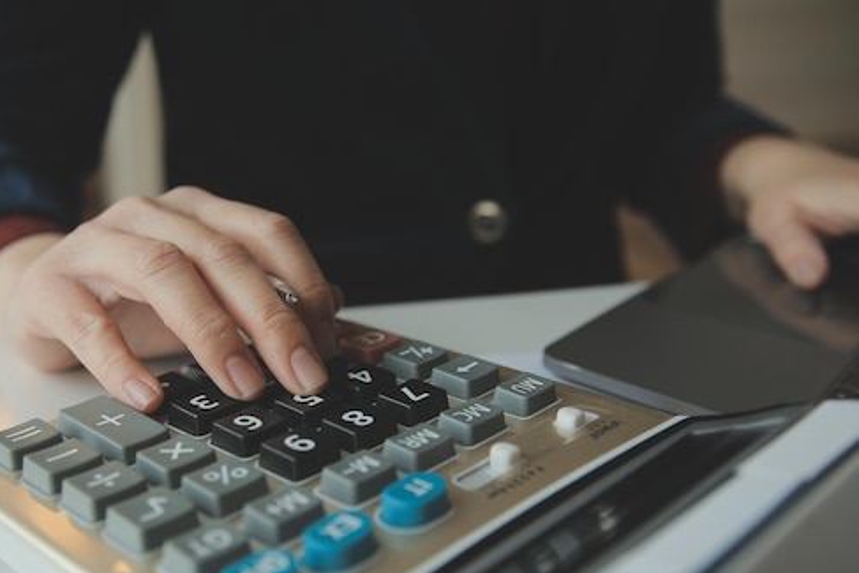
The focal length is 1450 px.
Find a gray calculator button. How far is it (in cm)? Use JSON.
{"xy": [112, 427], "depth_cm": 32.9}
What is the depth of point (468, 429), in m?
0.32
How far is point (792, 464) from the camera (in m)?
0.28
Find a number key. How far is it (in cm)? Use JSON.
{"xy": [298, 453], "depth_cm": 31.1}
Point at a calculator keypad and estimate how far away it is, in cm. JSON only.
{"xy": [298, 476], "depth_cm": 30.9}
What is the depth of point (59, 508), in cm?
30.6
